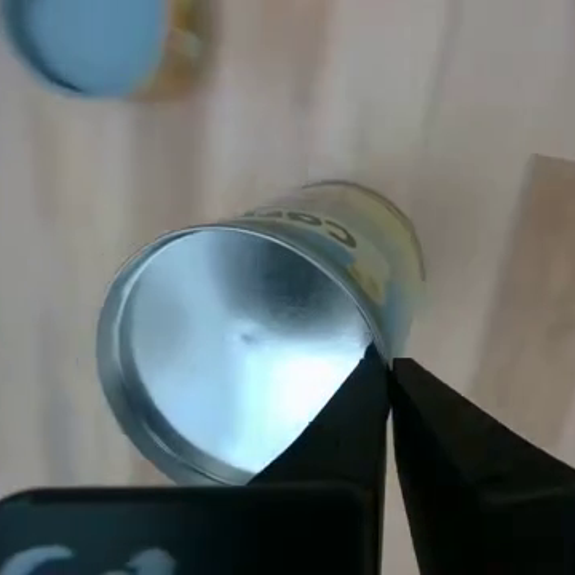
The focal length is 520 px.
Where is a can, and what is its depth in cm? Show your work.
Location: (107, 48)
Opposite edges: (13, 49), (202, 49)
Apparent span = 202 - 13 = 189 px
True span: about 7.0 cm
Distance = focal length * true span / apparent span = 520 * 7.0 / 189 = 19.3 cm
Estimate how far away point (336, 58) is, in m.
0.208
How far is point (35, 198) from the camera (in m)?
0.245
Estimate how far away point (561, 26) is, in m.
0.193
